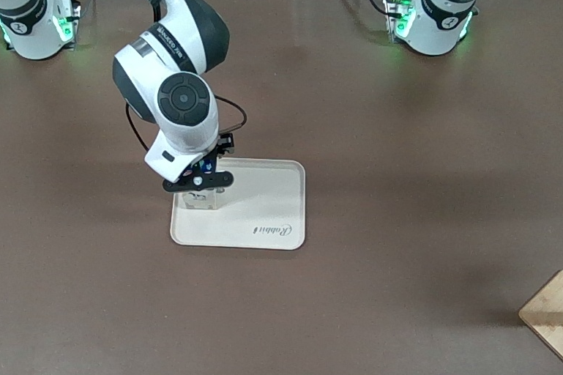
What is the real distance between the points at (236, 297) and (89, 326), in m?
0.324
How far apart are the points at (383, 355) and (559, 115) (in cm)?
75.7
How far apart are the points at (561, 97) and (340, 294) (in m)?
0.773
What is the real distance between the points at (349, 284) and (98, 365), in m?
0.565
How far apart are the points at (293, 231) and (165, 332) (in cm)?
36.1
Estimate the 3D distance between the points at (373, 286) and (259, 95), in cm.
54.4
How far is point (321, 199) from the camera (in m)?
1.128
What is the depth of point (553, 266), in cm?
106.6
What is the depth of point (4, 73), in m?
1.274
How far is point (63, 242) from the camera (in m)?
1.109
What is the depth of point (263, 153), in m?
1.174
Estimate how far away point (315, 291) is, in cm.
105.5
